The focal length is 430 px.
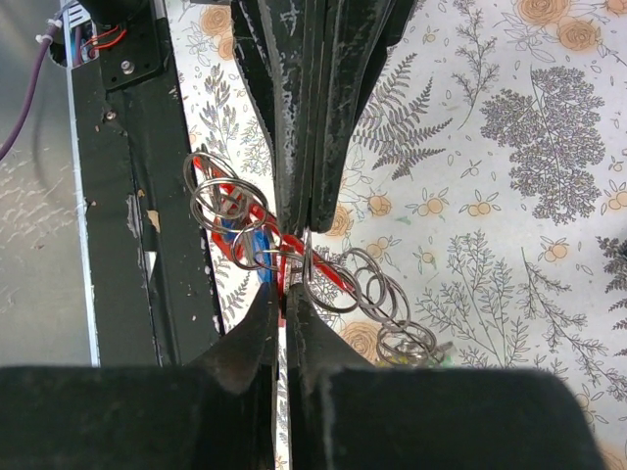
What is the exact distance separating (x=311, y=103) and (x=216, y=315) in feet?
0.953

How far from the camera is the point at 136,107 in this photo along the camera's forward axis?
43.2cm

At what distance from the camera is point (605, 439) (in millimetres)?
292

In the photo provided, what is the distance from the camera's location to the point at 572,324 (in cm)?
31.1

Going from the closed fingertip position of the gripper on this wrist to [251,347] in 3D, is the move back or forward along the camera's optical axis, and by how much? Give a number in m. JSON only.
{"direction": "back", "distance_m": 0.061}

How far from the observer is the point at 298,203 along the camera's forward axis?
4.41 inches

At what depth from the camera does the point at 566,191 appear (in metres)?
0.333

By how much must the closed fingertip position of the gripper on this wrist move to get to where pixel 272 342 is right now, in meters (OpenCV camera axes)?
(0.002, 0.004, -0.055)

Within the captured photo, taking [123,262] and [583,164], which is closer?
[583,164]

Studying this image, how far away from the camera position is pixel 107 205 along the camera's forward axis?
1.338ft

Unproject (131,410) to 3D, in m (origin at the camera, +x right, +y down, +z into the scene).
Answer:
(-0.014, 0.013, 0.030)

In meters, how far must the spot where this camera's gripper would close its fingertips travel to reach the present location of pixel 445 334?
0.215

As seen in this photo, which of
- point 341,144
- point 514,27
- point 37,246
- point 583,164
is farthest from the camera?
point 37,246

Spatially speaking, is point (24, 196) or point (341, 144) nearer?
point (341, 144)

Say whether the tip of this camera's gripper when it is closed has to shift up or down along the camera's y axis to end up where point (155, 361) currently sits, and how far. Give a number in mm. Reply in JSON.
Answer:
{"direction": "down", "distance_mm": 91}

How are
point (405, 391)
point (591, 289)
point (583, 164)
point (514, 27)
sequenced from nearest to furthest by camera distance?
point (405, 391) < point (591, 289) < point (583, 164) < point (514, 27)

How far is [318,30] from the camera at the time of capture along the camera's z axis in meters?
0.100

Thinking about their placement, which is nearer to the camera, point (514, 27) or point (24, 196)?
point (514, 27)

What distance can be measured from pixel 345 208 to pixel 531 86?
0.181 meters

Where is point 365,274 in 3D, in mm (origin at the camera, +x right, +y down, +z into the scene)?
(42, 32, 349)

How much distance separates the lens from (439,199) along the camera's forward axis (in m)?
0.350

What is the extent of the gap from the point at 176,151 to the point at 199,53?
109mm

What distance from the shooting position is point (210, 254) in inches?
14.93

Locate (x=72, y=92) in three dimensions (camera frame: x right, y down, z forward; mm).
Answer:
(-269, -159, 453)

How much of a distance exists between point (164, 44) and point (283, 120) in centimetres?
40.8

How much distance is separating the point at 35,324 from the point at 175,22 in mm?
346

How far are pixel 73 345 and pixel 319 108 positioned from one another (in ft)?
1.251
